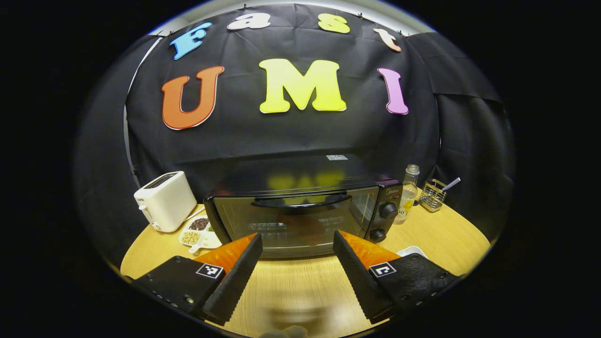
- Find the distance between the point at (313,231) and the camera. (in mm) Return JSON.
- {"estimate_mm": 228}
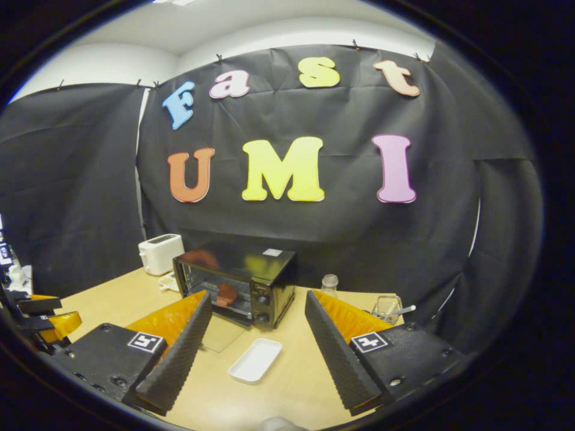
- Find the distance between the white tray seen at (255,361) and the camera. (in mm) Return JSON.
- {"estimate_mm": 321}
